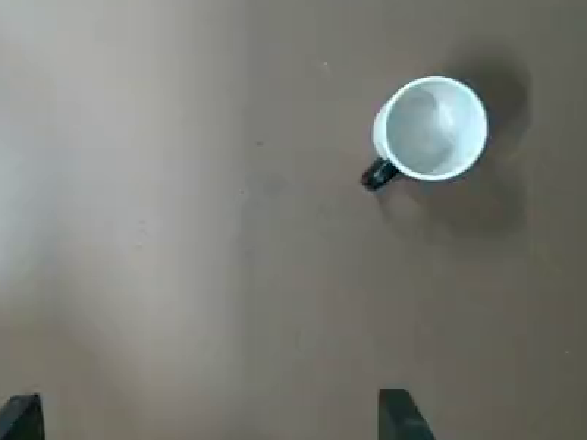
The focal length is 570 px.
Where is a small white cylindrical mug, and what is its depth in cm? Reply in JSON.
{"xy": [429, 129], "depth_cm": 59.6}
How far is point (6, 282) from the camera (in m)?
0.644
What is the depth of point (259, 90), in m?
0.610
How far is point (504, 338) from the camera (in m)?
0.608
